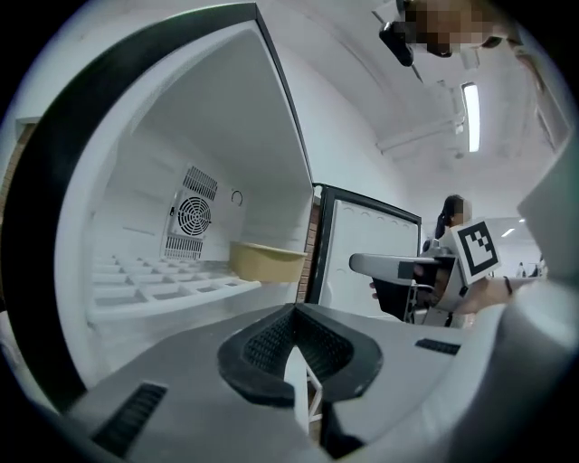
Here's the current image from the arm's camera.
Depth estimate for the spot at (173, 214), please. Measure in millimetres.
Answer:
208 mm
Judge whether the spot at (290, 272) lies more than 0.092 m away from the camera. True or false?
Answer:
True
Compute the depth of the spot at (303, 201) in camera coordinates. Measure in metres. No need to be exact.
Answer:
0.38 m
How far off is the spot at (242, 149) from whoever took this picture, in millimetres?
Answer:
237 mm
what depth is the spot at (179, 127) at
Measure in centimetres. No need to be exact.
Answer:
17 cm
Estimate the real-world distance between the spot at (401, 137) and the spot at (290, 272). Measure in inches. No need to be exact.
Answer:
96 in
